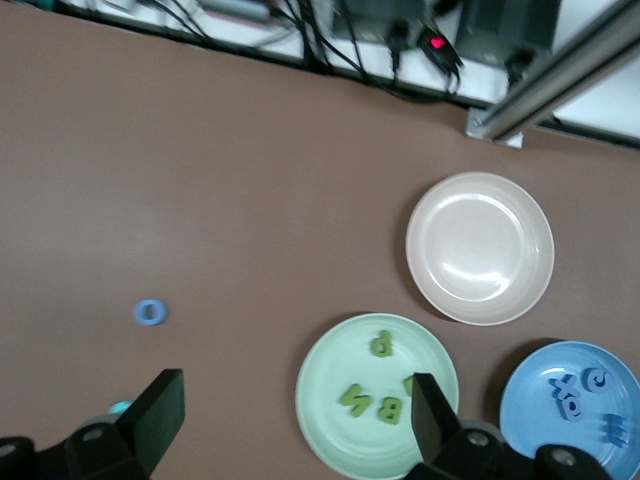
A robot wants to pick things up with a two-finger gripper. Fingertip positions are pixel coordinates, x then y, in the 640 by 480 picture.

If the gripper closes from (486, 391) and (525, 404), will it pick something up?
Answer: Yes

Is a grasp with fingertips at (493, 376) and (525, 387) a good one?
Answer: Yes

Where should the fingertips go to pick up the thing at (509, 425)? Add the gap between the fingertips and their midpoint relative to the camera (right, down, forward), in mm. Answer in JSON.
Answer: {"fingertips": [[493, 387], [519, 398]], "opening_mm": 36, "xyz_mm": [228, 184, 478]}

